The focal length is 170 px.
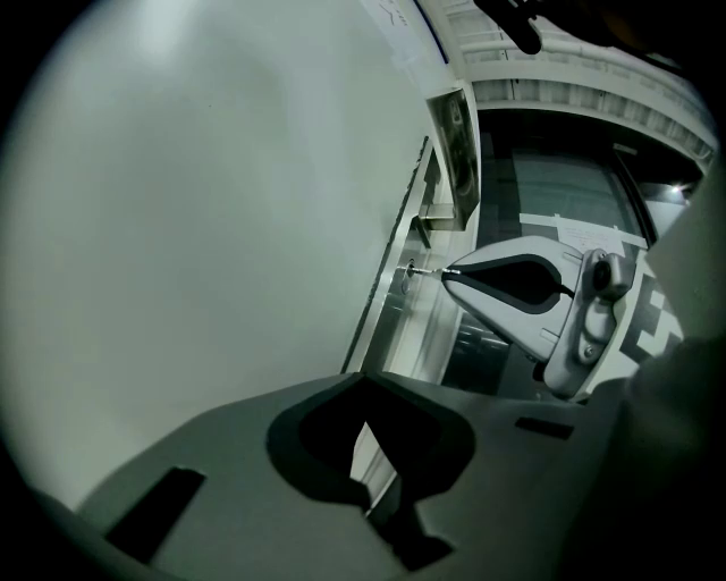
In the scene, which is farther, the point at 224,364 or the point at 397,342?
the point at 397,342

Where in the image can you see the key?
(427, 272)

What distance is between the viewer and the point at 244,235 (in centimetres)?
6.7

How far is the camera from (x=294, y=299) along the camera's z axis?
0.09 meters

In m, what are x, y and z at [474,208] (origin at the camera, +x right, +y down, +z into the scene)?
(0.106, -0.078, 0.138)

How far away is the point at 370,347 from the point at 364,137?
0.17 metres

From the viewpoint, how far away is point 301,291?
97 mm

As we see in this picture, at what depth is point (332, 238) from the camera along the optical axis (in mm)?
108

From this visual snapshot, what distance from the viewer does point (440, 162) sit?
0.23 metres

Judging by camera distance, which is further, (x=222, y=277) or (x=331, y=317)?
(x=331, y=317)

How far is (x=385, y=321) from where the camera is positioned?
0.15 m

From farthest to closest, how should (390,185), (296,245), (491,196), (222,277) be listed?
(491,196)
(390,185)
(296,245)
(222,277)

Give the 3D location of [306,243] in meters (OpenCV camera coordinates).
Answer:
(-0.032, -0.027, 0.094)

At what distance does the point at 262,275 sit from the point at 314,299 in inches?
1.44

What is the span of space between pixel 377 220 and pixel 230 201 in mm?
110

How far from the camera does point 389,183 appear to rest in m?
0.14

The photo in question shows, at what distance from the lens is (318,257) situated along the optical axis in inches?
4.02
